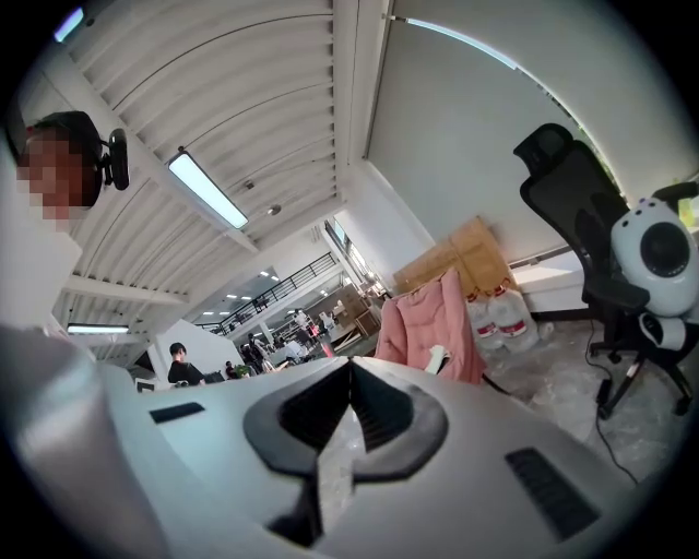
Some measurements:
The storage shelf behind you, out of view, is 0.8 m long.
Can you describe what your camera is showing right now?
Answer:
A tilted fisheye view over a pale surface with a dark gripper in front, showing a pink padded chair, a black office chair holding a white rounded device, some plastic jugs, and a few people in a large room.
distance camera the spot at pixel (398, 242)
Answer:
approximately 2.22 m
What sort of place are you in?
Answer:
I'm in a large, open indoor workspace with a high ribbed ceiling.
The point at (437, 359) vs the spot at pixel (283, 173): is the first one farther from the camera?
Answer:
no
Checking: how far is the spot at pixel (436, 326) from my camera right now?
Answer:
approximately 0.83 m
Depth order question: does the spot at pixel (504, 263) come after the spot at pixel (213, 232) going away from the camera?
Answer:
no
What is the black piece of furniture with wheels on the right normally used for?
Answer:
Sitting on, usually at a desk.
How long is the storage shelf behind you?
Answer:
0.8 m
